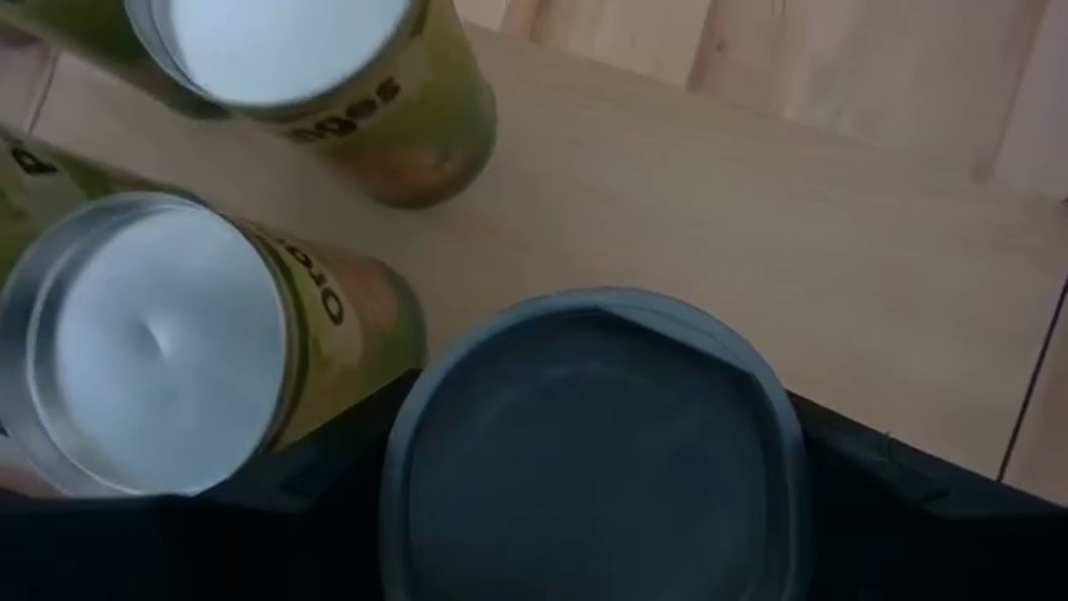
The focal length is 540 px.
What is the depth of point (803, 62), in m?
0.249
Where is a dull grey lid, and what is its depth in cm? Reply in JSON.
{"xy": [594, 473], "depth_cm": 8.8}
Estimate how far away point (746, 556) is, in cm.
8.5
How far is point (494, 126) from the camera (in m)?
0.206
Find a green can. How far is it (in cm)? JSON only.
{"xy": [84, 25], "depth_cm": 16.9}
